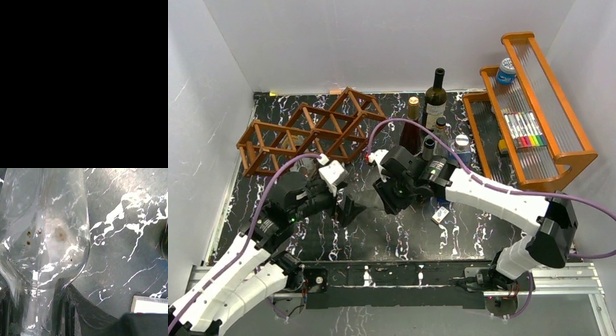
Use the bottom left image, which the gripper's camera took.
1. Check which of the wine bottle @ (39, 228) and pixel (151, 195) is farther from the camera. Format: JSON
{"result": "pixel (151, 195)"}
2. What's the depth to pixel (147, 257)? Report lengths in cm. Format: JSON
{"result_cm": 29.3}
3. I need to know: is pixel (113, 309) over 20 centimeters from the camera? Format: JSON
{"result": true}
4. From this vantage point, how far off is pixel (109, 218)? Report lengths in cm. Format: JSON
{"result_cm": 27.9}
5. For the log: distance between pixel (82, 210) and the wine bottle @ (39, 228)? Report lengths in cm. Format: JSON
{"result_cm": 3.3}
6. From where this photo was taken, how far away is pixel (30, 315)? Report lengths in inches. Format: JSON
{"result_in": 4.0}
